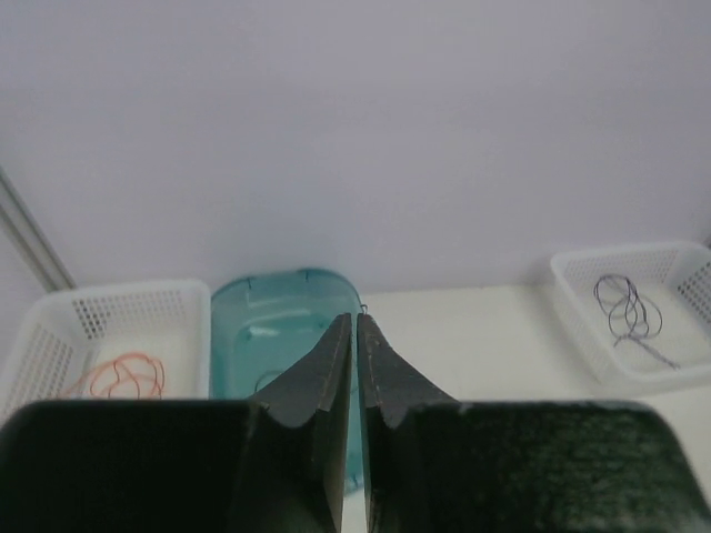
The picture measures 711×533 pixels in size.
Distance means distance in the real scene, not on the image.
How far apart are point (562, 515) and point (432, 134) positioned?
600 mm

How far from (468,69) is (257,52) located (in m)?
0.250

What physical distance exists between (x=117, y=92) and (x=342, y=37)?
26.3cm

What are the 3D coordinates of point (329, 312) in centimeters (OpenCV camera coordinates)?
(-5.1, 6.9, 77.5)

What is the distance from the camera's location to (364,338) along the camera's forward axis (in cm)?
11.9

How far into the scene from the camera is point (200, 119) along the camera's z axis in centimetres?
52.8

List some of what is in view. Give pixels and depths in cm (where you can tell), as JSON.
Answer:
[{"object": "coiled orange cable", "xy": [122, 374]}, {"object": "white basket", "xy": [111, 298], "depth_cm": 68.7}]

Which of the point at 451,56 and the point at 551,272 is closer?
the point at 451,56

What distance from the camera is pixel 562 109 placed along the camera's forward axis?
58.3 cm

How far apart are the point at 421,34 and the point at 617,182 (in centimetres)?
42.6

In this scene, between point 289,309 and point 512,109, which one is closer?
point 512,109

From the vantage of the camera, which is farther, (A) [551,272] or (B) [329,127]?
(A) [551,272]

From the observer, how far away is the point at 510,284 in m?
0.873

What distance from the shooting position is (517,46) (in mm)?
511

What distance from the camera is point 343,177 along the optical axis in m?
0.622

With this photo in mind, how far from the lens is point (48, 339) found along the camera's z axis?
25.64 inches

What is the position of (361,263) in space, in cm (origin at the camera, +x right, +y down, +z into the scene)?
(0.6, -1.7, 77.0)

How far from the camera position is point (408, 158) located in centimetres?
61.0
